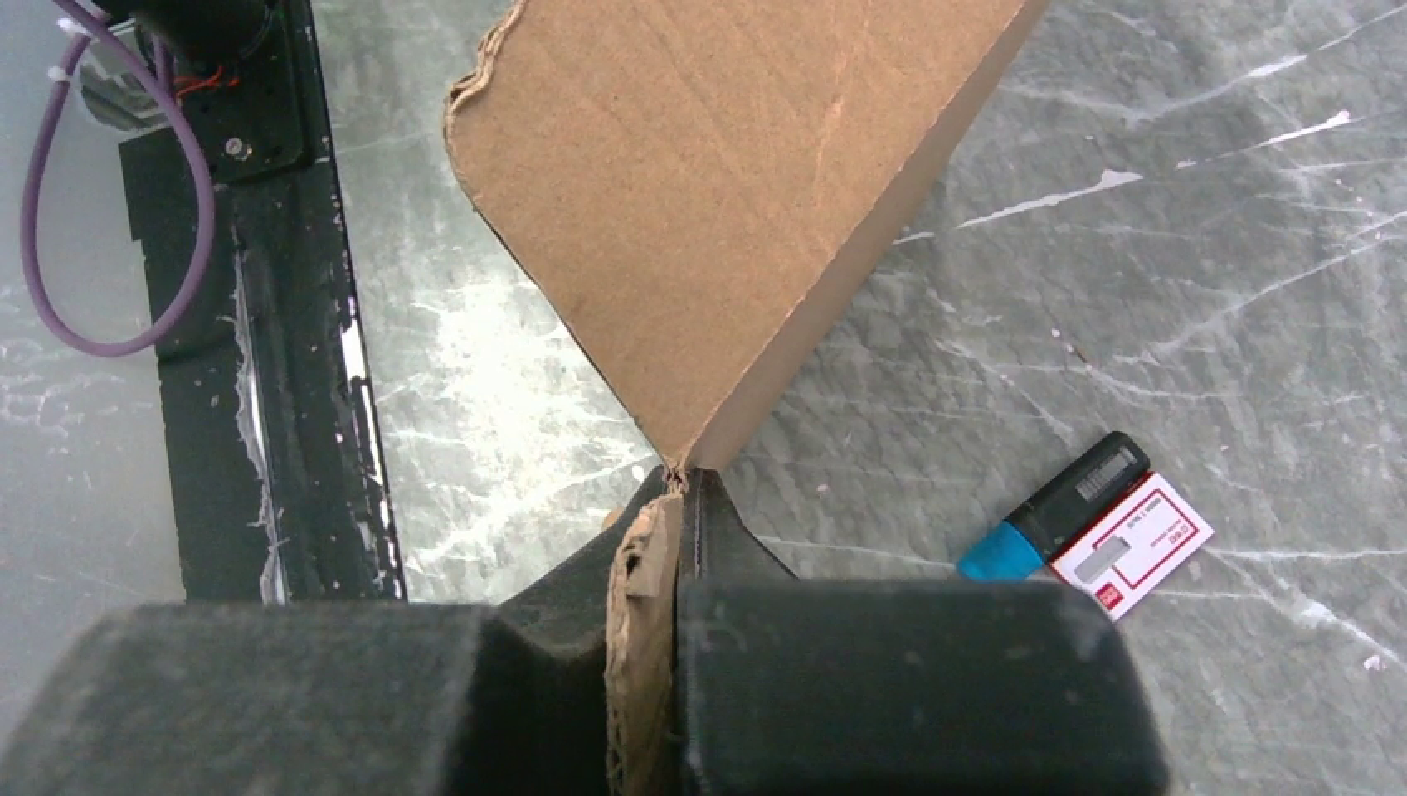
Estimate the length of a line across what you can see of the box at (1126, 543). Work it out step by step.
Real size ≈ 3.9 cm
Edge pixels: (1103, 517), (1161, 581)
Size in pixels = √((1161 - 1103)² + (581 - 517)²) = 86 px
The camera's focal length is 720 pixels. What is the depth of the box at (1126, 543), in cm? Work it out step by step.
Depth = focal length × real size / size in pixels = 720 × 3.9 / 86 = 32.7 cm
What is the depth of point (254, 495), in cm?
38.7
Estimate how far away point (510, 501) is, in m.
0.379
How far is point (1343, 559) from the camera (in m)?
0.341
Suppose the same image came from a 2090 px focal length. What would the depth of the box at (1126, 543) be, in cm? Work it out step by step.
Depth = focal length × real size / size in pixels = 2090 × 3.9 / 86 = 94.8 cm
